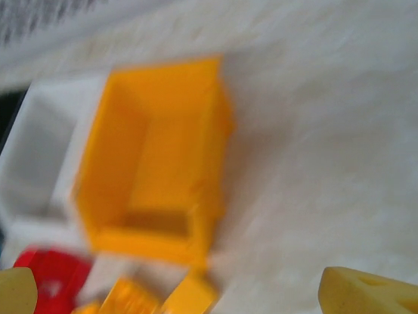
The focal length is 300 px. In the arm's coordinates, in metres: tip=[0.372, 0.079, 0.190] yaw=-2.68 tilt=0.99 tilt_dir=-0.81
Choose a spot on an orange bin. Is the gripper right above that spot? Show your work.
Orange bin: pixel (153, 166)
Going straight down, the gripper lands at: (268, 304)
Offset right in the image ≈ -0.104 m
Offset up in the image ≈ 0.144 m
Image right, in the arm's axes = (cos(yaw), sin(yaw)) = (cos(-2.68), sin(-2.68)) = (-0.895, -0.445)
Image up, in the arm's axes = (-sin(yaw), cos(yaw)) = (0.445, -0.895)
Move = offset right * image right + offset up * image up = -0.104 * (-0.895, -0.445) + 0.144 * (0.445, -0.895) = (0.157, -0.083) m
Goal = tip + move = (0.372, 0.079) + (0.157, -0.083) = (0.529, -0.004) m
Length of the move = sqrt(0.157^2 + (-0.083)^2) = 0.178 m
Lined up (within 0.02 m)? 0.178 >= 0.02, so no
